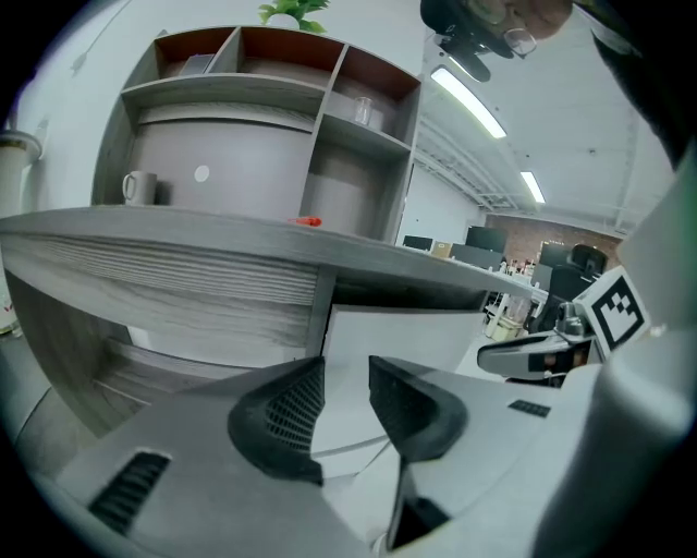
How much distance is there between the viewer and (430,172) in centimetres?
314.0

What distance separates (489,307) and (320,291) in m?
3.133

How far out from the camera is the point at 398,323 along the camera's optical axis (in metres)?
0.115

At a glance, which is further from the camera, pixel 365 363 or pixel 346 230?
pixel 346 230

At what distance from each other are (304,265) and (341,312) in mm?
39

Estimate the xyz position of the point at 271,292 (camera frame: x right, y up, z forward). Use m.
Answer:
(-0.044, -0.008, 0.091)

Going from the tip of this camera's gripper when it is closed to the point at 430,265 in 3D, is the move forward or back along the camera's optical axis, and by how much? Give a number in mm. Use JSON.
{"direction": "back", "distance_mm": 42}

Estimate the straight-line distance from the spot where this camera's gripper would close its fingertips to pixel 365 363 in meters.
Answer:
0.015

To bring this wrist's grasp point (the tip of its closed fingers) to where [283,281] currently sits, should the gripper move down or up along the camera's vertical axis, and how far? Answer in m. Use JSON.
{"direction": "up", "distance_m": 0.051}

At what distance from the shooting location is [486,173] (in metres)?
2.428

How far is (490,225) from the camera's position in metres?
3.868

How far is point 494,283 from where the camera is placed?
9.6 centimetres

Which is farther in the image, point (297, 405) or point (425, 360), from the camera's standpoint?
point (425, 360)

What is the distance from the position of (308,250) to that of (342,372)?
0.105 metres

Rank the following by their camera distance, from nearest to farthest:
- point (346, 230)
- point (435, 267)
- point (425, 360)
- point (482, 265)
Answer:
point (435, 267) < point (425, 360) < point (346, 230) < point (482, 265)

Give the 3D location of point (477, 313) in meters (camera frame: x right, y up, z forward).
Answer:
(0.140, -0.038, 0.149)

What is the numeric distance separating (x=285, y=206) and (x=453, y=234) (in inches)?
183.11

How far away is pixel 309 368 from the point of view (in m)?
0.095

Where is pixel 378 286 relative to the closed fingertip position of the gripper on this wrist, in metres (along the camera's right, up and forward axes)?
(0.017, 0.047, 0.020)

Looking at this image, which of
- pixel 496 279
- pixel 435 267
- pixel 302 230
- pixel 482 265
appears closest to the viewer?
pixel 302 230

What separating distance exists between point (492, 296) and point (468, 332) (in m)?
2.775

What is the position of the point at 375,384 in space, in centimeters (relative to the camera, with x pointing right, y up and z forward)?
(1.9, -7.3, 10.1)

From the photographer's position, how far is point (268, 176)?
0.382 m

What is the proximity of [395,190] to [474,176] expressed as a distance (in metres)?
4.051

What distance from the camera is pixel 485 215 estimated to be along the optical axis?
399.1 centimetres

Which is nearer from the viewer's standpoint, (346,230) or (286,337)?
(286,337)

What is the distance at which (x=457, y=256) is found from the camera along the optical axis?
83.99 inches
